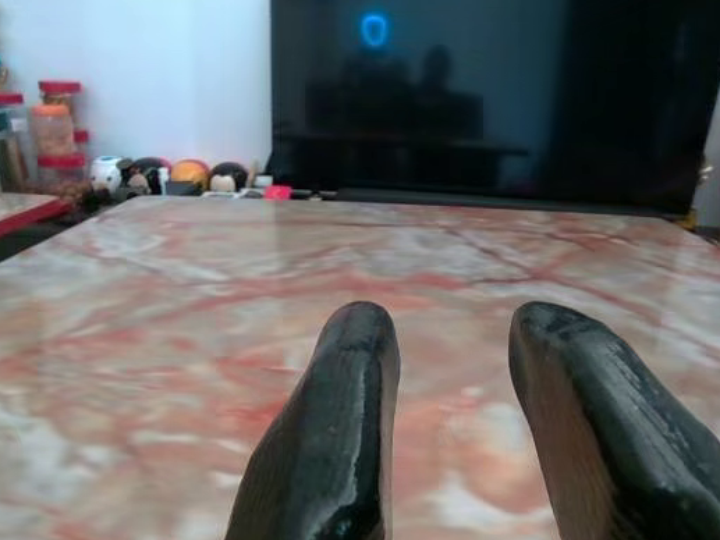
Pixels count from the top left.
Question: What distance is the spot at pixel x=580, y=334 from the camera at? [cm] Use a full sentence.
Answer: The distance between the lens and the spot at pixel x=580, y=334 is 7.7 cm.

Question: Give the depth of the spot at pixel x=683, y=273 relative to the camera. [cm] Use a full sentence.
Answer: Looking through the camera, the spot at pixel x=683, y=273 is about 62.7 cm away.

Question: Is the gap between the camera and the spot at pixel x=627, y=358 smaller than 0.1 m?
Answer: yes

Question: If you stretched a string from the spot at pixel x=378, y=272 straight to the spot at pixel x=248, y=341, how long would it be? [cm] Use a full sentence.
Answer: The direct distance between the spot at pixel x=378, y=272 and the spot at pixel x=248, y=341 works out to 19.7 cm.

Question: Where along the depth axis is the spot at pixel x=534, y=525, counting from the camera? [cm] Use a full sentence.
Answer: From the viewpoint of this photo, the spot at pixel x=534, y=525 is 26.3 cm away.

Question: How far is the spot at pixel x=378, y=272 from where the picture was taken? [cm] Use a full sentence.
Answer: The spot at pixel x=378, y=272 is at a depth of 59.6 cm.

